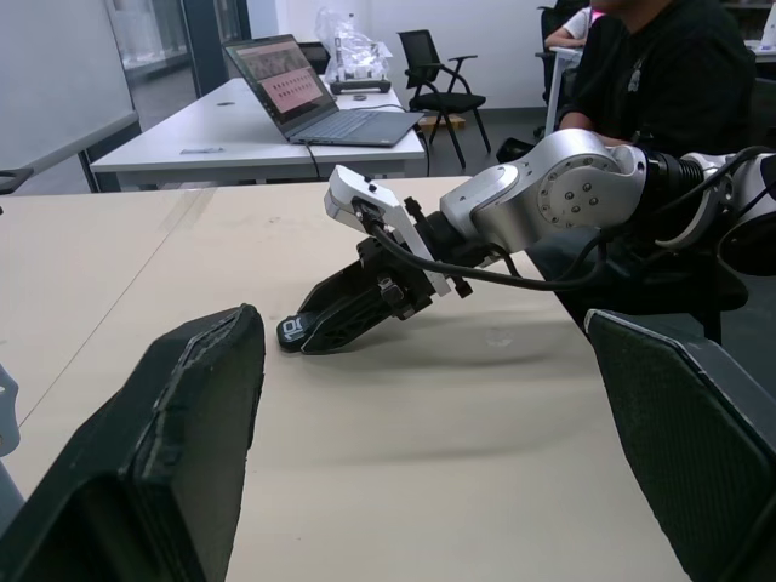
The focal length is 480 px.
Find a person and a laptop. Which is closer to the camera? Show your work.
Person: at (667, 73), depth ≈ 88.9 cm
Laptop: at (304, 91), depth ≈ 115.1 cm
Depths: 88.9 < 115.1
Closer to the camera: person
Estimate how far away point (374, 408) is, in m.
0.301
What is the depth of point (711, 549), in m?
0.066
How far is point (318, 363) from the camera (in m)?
0.340
